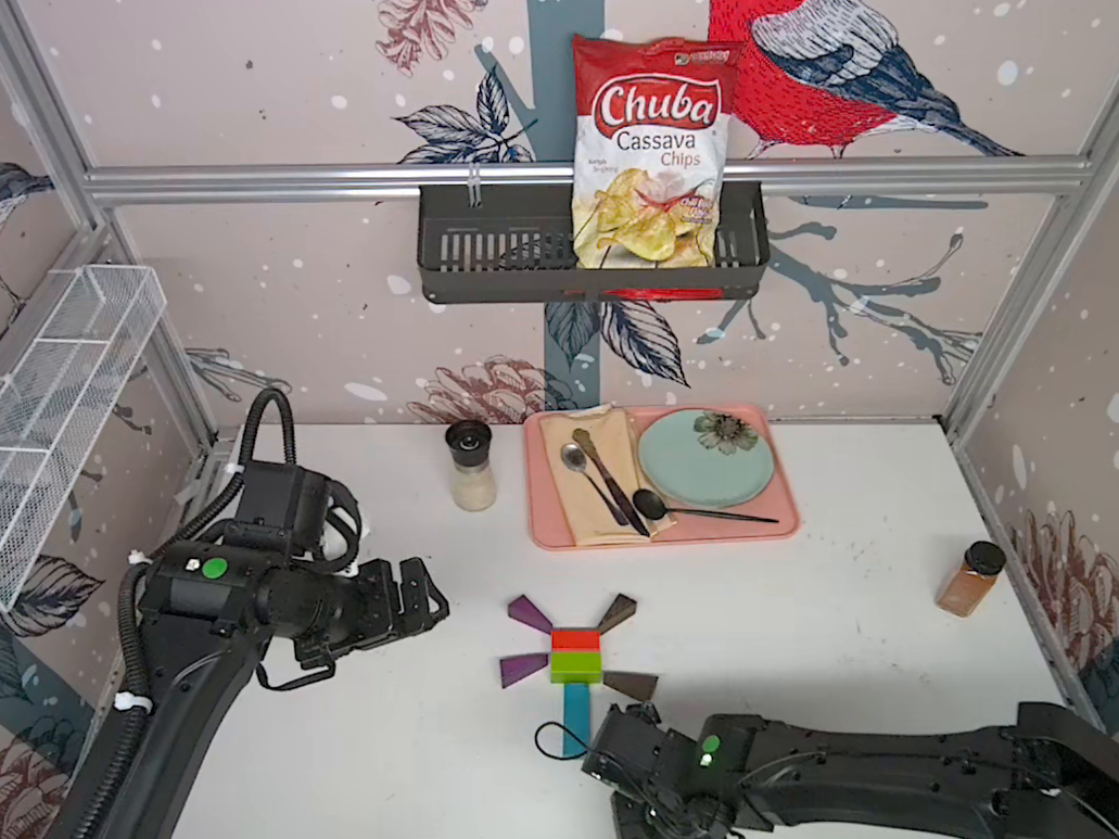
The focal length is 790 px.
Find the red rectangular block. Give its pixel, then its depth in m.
(561, 640), 0.966 m
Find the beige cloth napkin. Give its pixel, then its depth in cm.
(589, 519), 110.6 cm
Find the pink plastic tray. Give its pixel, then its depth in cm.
(623, 477), 115.3 cm
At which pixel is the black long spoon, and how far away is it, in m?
(648, 503), 1.108 m
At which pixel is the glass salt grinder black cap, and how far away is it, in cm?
(474, 490), 110.6 cm
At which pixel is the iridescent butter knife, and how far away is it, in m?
(636, 521), 1.106 m
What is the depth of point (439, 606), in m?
0.73
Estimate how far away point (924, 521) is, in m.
1.12
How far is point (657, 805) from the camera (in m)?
0.70
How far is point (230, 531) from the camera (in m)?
0.57
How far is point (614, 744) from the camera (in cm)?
65.8
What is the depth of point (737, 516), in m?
1.13
